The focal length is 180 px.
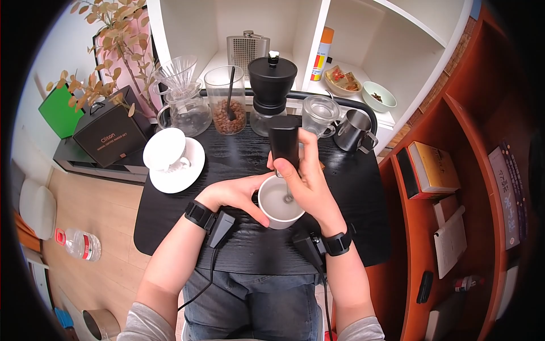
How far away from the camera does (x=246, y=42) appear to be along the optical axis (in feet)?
1.23

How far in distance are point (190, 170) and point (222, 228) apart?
15.4cm

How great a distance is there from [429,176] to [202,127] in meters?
0.68

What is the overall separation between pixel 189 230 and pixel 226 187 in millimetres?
97

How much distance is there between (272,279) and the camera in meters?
0.39

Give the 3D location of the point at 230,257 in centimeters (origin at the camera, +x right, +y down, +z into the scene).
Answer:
(-8.4, 15.8, 29.0)

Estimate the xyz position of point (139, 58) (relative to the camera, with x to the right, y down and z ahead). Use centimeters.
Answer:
(-53.0, -44.2, 40.5)

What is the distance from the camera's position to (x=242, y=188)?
0.28 metres

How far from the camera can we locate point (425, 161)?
1.351 feet

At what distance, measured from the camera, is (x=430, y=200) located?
45.7cm

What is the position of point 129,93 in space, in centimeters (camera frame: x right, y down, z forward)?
(-67.8, -36.2, 52.5)

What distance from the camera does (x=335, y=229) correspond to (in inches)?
9.27

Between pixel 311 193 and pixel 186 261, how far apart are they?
0.754 ft

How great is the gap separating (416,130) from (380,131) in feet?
0.46

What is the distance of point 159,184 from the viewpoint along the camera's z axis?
32.3 cm

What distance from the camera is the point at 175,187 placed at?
12.86 inches

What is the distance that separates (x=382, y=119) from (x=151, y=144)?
66.0cm

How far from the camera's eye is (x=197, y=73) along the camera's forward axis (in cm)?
48.0
